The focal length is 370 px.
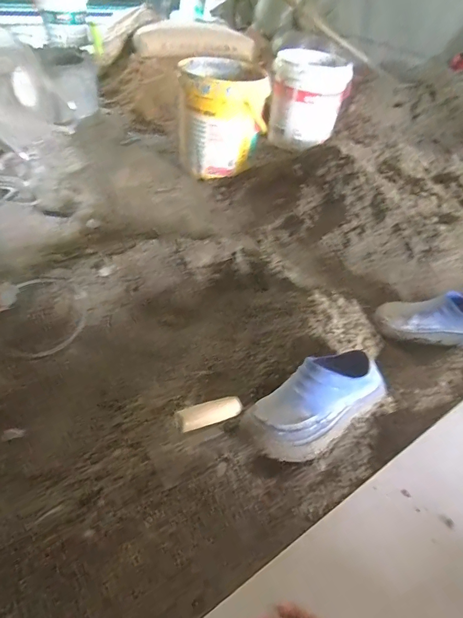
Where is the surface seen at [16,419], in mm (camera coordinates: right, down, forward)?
(-385, 198, 670)

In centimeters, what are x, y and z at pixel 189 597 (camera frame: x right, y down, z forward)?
(-5.1, 35.1, 45.4)

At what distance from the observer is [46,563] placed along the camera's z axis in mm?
453

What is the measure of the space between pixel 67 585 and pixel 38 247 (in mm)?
831

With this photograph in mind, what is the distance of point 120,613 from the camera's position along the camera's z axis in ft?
1.417

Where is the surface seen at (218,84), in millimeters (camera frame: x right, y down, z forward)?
(-40, -693, 1156)

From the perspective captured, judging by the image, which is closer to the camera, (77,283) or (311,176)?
(77,283)

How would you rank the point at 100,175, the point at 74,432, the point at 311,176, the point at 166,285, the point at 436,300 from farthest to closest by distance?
the point at 100,175
the point at 311,176
the point at 166,285
the point at 436,300
the point at 74,432

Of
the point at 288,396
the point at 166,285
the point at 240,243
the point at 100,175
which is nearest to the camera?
the point at 288,396

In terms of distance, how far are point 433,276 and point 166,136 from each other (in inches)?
45.15

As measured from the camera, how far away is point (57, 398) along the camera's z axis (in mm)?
712

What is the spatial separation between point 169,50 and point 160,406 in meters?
2.034

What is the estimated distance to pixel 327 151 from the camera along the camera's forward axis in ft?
3.816

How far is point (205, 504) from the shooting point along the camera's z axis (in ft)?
1.697

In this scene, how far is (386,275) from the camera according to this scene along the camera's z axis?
105.3 cm

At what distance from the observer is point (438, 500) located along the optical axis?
22.19 inches

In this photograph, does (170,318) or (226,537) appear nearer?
(226,537)

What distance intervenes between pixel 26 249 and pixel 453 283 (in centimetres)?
117.0

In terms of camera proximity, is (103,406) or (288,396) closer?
(288,396)

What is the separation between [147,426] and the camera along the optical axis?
2.015 ft

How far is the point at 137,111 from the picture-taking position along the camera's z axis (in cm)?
187.3

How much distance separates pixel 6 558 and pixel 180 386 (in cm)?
35.6

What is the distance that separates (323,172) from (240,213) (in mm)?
297
